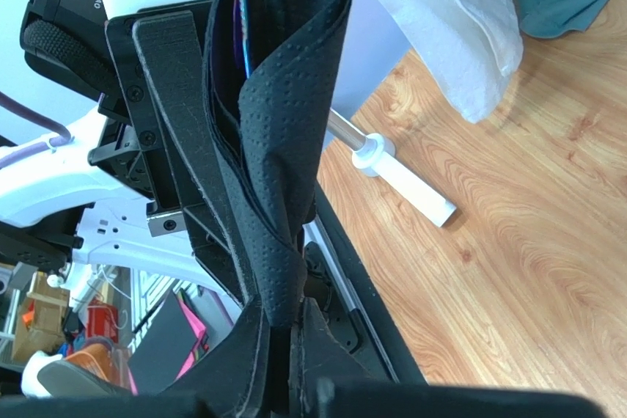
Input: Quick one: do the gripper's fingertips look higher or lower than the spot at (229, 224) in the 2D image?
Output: Lower.
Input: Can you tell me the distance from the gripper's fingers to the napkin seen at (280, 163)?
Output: 0.057 m.
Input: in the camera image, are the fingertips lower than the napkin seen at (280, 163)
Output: Yes.
